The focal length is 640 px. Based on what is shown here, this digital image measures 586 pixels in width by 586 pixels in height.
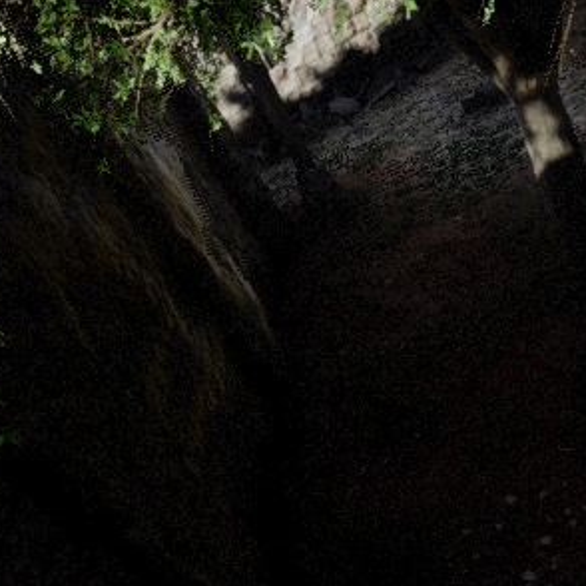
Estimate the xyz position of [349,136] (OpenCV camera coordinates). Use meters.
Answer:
(1.48, -4.12, 18.71)

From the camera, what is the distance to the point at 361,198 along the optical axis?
48.9 ft

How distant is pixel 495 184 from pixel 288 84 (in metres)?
10.5

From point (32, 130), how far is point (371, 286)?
21.7ft

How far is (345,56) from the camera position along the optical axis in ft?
67.9

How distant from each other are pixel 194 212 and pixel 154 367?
353cm

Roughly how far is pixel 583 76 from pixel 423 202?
4160 millimetres

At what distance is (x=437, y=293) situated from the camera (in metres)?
10.6

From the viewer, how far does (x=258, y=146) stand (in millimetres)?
20867

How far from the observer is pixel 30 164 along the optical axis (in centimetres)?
653

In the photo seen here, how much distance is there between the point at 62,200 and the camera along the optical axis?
267 inches

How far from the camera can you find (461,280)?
1058 centimetres

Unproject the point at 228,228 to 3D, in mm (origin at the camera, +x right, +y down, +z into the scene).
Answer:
(-1263, -1153, 12427)

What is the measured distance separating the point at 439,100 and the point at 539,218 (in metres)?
7.32

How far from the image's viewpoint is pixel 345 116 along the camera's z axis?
2021 cm

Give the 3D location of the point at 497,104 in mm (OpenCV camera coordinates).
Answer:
(4406, -3965, 15279)

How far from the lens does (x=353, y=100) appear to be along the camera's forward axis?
2021cm
